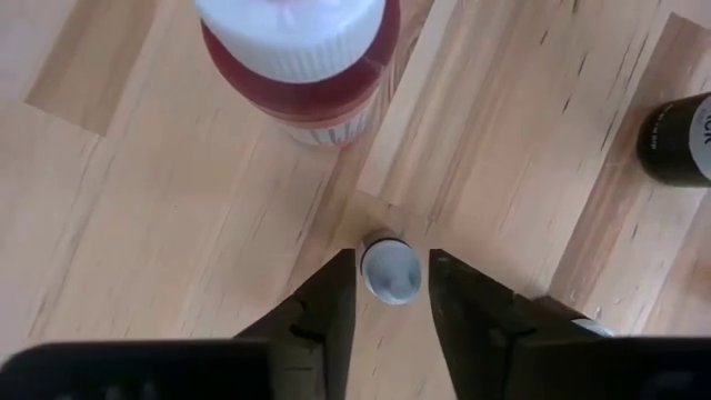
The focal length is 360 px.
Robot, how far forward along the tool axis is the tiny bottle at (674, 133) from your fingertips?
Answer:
32 mm ahead.
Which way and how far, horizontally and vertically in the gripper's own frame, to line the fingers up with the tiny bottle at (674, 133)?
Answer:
You'd move 101 mm right and 34 mm up.
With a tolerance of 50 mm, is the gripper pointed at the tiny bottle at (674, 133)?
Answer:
No
